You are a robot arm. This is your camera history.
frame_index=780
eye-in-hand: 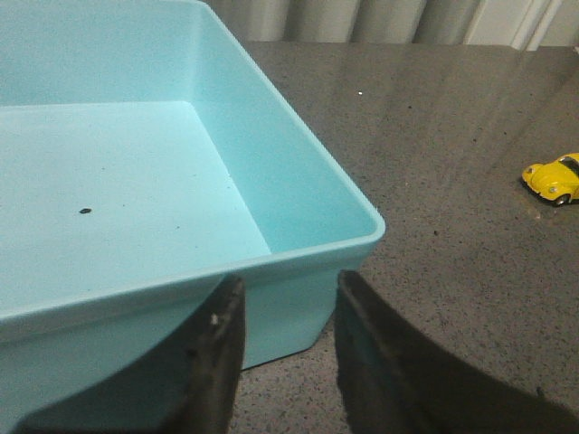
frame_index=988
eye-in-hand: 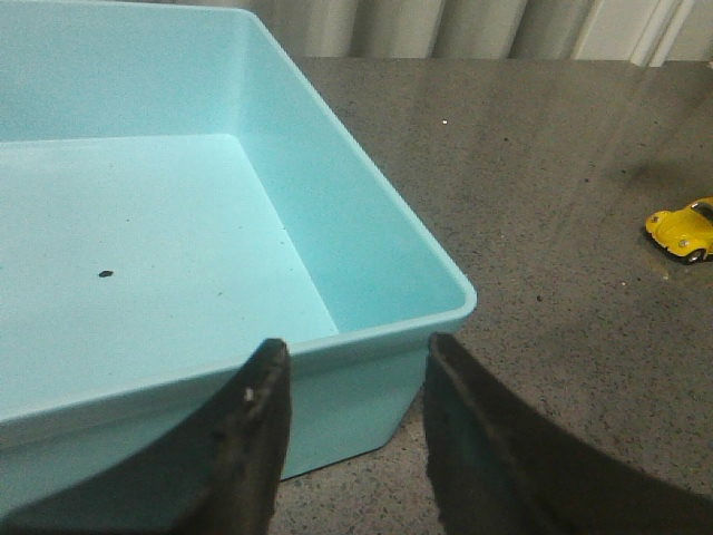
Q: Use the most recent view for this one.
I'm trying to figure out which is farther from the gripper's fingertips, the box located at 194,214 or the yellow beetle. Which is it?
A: The yellow beetle
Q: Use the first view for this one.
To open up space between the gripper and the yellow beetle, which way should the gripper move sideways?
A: Left
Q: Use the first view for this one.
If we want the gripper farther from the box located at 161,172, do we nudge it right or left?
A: Right
